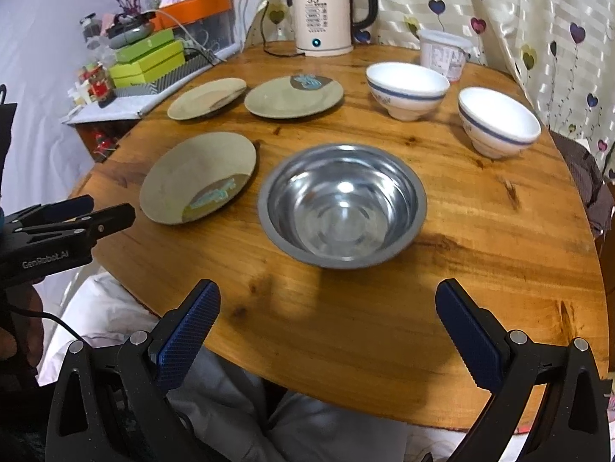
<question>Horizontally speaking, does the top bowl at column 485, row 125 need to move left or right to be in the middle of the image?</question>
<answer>Left.</answer>
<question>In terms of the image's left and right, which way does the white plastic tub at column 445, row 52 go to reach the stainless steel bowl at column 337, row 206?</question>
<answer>Left.</answer>
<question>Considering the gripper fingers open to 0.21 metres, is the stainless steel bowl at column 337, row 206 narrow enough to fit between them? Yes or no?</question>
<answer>Yes.</answer>
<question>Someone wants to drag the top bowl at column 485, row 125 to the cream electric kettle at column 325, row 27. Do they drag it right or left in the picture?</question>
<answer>Left.</answer>
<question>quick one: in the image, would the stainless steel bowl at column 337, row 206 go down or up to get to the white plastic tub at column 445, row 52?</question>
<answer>Up.</answer>
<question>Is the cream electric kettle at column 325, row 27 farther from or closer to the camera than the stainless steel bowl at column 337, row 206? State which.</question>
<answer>Farther.</answer>
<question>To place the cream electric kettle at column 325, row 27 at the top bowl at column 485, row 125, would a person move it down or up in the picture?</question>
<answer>Down.</answer>
